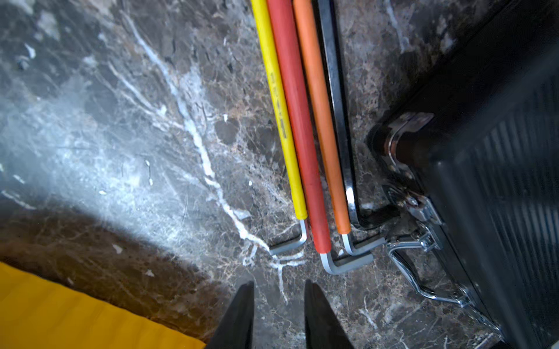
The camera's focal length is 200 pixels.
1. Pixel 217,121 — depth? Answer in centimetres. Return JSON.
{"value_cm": 13}
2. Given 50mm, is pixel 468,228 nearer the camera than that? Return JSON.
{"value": false}
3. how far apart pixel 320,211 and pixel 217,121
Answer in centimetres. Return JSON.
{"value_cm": 10}
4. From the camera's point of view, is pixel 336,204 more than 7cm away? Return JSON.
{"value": true}
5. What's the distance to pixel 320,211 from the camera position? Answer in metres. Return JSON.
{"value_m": 0.15}
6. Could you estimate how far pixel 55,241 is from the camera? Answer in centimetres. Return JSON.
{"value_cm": 13}
